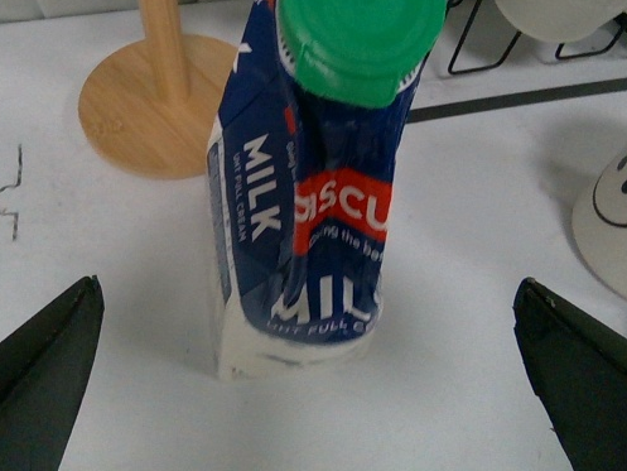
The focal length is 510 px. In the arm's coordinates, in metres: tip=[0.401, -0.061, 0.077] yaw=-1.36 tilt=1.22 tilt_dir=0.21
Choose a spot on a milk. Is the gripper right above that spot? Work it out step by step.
Milk: pixel (336, 182)
Going straight down, the gripper lands at: (265, 451)
Error right in the picture ≈ 0.009 m
Error up in the picture ≈ 0.020 m
Picture right, in the arm's axes = (cos(yaw), sin(yaw)) = (cos(-1.36), sin(-1.36)) = (0.209, -0.978)
Picture up, in the arm's axes = (-sin(yaw), cos(yaw)) = (0.978, 0.209)
Move = error right × picture right + error up × picture up = 0.009 × (0.209, -0.978) + 0.020 × (0.978, 0.209) = (0.021, -0.005) m
Goal = tip + move = (0.401, -0.061) + (0.021, -0.005) = (0.422, -0.066) m
Distance to move = √(0.021² + (-0.005)²) = 0.022 m
Lined up (within 0.02 m)? 0.022 ≥ 0.02, so no
